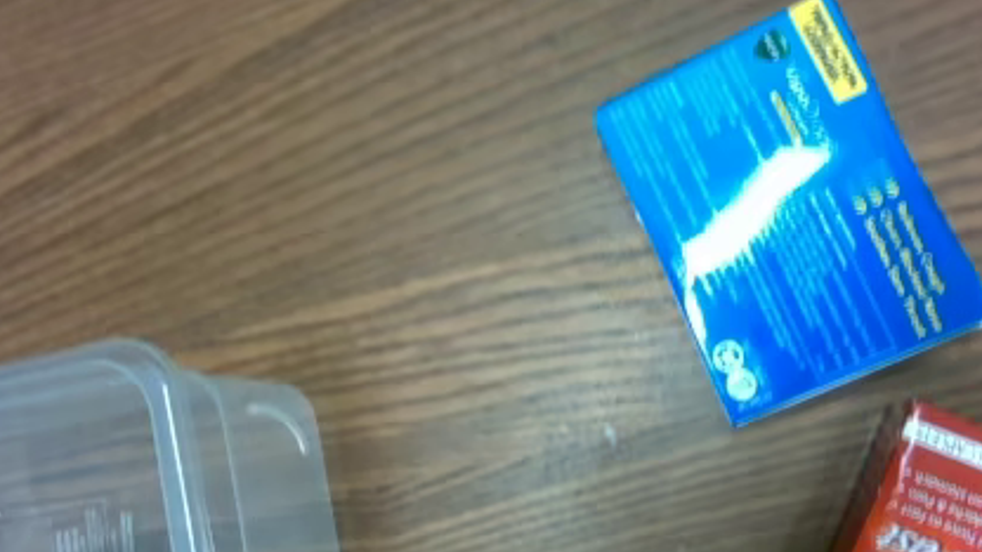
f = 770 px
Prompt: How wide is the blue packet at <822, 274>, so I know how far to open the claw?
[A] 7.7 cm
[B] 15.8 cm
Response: [A] 7.7 cm

